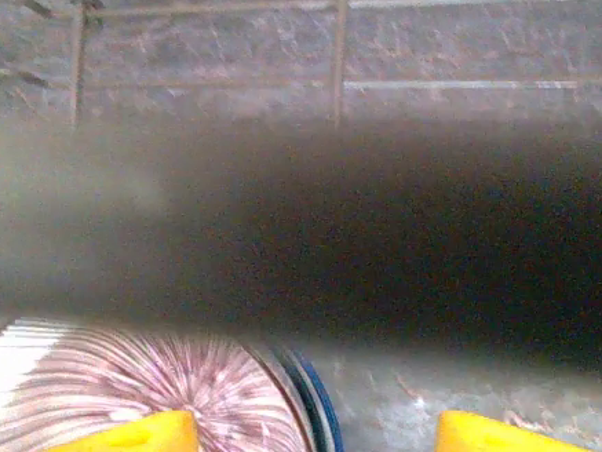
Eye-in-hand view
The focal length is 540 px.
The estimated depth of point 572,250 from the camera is 19.6 centimetres.
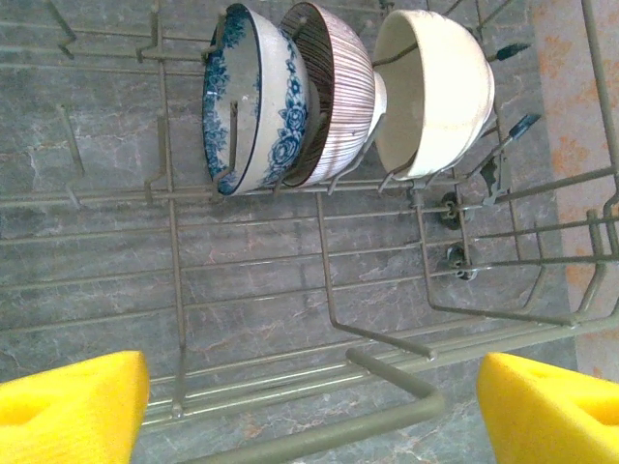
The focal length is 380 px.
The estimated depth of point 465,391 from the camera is 35.1 centimetres.
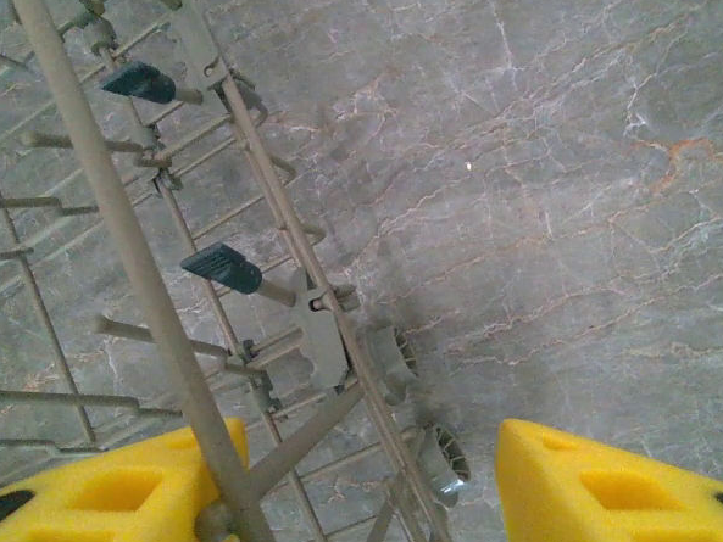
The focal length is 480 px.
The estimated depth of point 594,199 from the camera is 20.4 centimetres.
